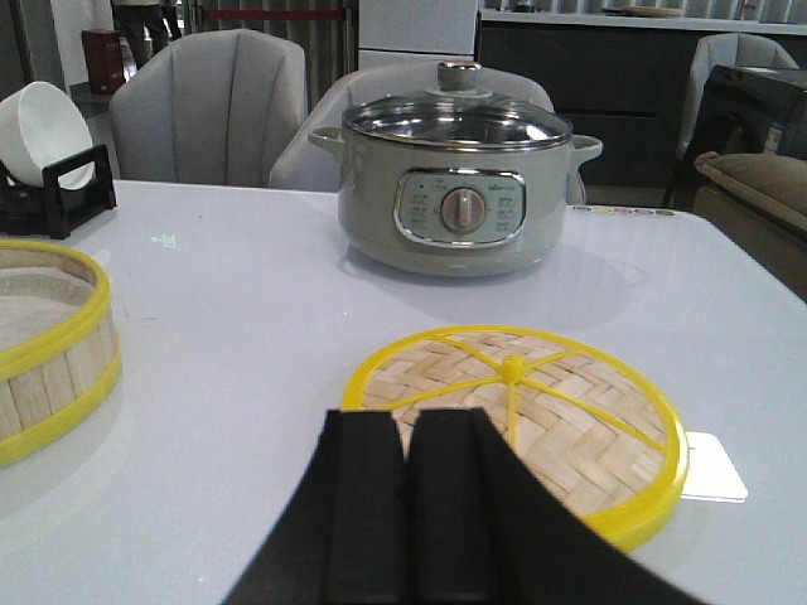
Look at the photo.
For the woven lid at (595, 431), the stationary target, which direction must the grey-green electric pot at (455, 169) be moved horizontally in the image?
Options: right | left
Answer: right
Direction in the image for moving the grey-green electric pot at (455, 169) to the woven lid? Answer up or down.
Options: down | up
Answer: down
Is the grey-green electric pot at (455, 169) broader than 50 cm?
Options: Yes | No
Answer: No
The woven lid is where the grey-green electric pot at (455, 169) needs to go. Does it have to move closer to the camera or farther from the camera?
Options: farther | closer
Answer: closer
